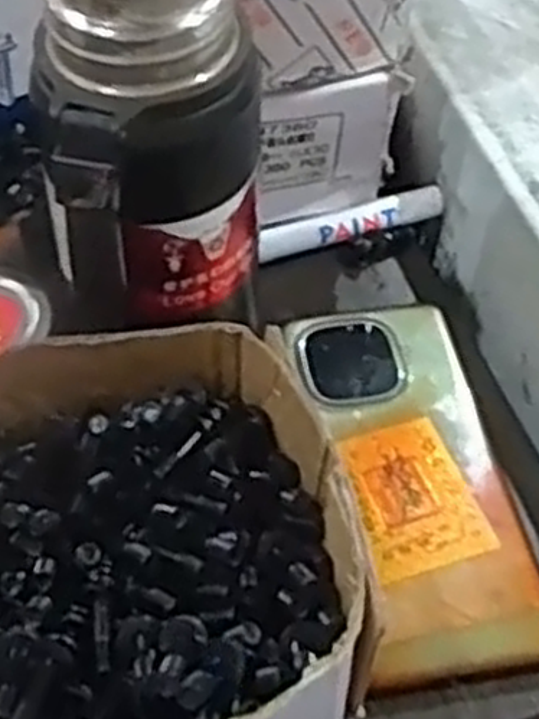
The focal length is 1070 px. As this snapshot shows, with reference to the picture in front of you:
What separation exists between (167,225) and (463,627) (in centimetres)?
17.9

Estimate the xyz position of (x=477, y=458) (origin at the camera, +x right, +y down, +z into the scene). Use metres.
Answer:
(0.084, 0.039, 0.442)

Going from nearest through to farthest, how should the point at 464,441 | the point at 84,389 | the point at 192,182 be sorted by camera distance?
1. the point at 192,182
2. the point at 84,389
3. the point at 464,441

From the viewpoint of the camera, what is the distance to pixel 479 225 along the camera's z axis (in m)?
0.496

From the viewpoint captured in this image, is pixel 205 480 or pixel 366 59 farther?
pixel 366 59

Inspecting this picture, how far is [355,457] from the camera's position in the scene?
0.439 m

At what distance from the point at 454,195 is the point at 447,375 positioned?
100 millimetres

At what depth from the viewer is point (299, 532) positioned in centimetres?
38.1

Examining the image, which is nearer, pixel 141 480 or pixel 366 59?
pixel 141 480

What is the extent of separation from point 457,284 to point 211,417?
190 millimetres

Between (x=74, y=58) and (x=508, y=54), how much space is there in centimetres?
27.0

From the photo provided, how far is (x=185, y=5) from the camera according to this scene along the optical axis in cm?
30.9

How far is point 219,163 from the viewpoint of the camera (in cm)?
35.0

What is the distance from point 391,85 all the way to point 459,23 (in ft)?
0.291

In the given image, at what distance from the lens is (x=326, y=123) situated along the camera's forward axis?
0.475m

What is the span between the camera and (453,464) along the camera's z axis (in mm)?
437

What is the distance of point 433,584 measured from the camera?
1.341ft

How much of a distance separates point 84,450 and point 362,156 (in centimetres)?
20.6

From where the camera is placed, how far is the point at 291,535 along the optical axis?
0.380 m

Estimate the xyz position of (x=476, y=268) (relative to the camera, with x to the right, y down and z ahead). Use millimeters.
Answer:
(98, -43, 509)

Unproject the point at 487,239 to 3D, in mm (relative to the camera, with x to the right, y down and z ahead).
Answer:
(100, -55, 490)

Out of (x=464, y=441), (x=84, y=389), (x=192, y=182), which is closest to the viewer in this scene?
(x=192, y=182)

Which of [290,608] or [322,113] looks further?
[322,113]
